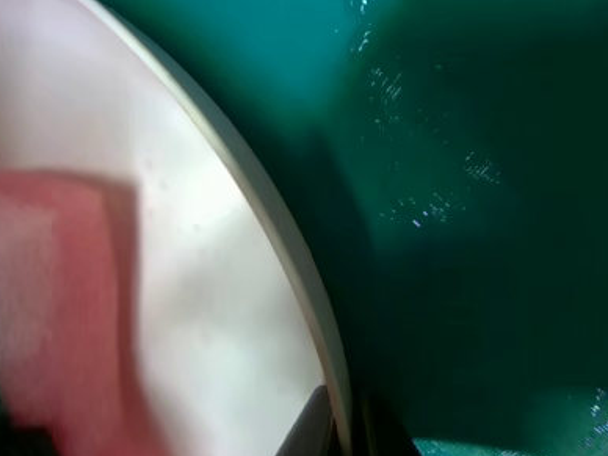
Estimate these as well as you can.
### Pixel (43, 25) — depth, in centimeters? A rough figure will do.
10 cm

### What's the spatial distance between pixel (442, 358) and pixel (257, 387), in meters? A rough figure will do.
0.04 m

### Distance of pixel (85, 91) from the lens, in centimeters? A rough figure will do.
10 cm

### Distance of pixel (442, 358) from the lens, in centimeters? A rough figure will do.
9 cm

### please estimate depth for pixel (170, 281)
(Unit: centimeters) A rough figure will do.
10 cm

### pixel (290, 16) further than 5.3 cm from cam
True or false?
True

